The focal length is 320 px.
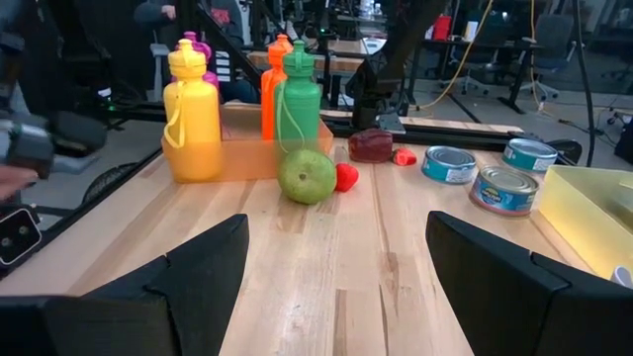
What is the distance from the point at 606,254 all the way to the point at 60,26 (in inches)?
36.07

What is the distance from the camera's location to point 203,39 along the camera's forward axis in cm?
62.5

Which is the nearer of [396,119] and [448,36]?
[396,119]

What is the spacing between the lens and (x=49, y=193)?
195.9cm

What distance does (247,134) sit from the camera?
64.8 centimetres

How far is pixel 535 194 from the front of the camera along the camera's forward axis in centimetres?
44.4

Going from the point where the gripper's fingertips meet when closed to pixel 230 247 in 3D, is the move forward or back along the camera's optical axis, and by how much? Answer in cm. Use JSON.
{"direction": "back", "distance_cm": 2.0}

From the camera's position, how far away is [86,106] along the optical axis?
2.292ft

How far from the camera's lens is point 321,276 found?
0.33 metres

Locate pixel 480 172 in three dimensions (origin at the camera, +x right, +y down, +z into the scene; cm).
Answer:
(24.3, -0.3, 47.2)

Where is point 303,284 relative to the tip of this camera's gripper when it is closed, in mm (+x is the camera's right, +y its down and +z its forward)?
(-23, 91, 213)

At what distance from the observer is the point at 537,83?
4.33 meters

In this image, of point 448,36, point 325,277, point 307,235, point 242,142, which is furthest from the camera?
point 448,36

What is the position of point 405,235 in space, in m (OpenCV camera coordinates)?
(0.111, 0.076, 0.400)

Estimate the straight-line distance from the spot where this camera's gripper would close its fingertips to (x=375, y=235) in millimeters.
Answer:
300

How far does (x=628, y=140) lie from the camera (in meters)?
2.90

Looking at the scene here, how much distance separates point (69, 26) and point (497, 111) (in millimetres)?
4101

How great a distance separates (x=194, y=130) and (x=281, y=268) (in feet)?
0.75

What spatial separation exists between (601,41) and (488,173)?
16.870 ft

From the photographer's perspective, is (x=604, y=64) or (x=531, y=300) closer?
(x=531, y=300)

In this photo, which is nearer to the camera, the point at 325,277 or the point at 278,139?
the point at 325,277

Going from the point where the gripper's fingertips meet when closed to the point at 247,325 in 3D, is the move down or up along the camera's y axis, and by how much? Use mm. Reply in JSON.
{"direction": "down", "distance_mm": 112}

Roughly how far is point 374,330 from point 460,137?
0.52m

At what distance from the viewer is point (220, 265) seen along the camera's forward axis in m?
0.08

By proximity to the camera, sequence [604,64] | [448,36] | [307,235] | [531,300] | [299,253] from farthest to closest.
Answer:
[604,64]
[448,36]
[307,235]
[299,253]
[531,300]

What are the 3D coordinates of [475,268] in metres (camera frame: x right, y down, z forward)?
(0.040, 0.024, 0.080)

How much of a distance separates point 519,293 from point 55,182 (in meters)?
2.67
